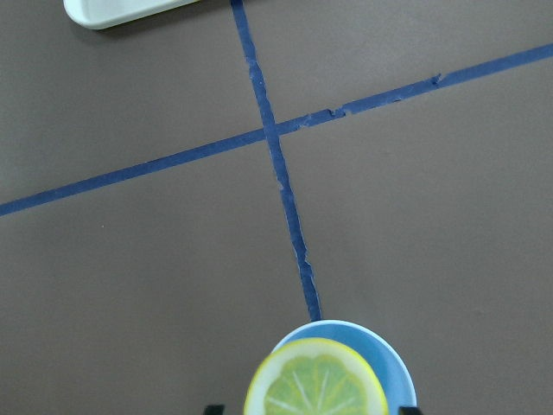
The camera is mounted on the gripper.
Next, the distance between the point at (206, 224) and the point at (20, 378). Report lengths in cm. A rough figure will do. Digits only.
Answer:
19
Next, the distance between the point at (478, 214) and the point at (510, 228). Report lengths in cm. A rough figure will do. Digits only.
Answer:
2
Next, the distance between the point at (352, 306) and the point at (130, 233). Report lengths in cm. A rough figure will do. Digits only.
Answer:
18
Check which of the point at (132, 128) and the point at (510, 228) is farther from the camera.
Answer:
point at (132, 128)
